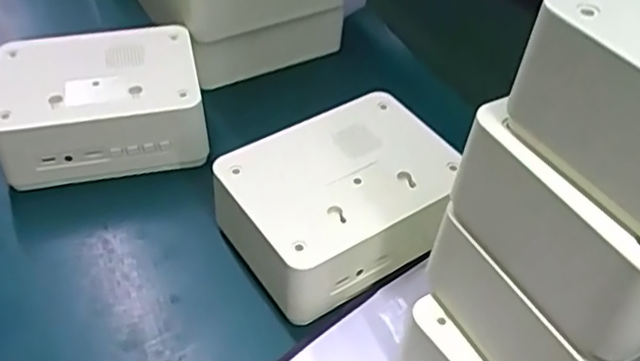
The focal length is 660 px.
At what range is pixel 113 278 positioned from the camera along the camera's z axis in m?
0.41

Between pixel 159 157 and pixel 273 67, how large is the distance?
0.15 m

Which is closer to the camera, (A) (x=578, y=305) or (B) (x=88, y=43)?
(A) (x=578, y=305)

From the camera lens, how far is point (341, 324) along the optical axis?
1.282 ft

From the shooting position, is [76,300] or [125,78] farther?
[125,78]

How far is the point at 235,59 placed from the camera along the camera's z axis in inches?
20.99

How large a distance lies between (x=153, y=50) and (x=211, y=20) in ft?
0.16

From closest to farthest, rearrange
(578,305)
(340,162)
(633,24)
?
(633,24) < (578,305) < (340,162)

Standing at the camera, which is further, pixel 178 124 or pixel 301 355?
pixel 178 124

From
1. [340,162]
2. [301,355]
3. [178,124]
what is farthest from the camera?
[178,124]

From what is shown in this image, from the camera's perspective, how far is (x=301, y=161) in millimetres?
414

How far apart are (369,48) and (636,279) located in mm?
424

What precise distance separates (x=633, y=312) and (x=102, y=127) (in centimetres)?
33.4

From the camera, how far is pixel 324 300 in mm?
388

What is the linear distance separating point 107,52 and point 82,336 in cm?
22.2

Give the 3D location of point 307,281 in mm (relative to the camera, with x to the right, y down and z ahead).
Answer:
(-7, 55, 364)

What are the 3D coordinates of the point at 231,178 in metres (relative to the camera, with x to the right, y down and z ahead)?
(-0.054, -0.001, 0.404)

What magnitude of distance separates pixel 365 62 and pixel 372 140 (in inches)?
8.35

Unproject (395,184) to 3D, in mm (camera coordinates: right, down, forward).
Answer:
(46, 3, 403)

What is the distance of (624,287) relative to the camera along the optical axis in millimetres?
226

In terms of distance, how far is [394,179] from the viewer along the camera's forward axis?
406 mm

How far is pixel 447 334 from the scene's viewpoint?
330 millimetres

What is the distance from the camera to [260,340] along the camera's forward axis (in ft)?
1.25
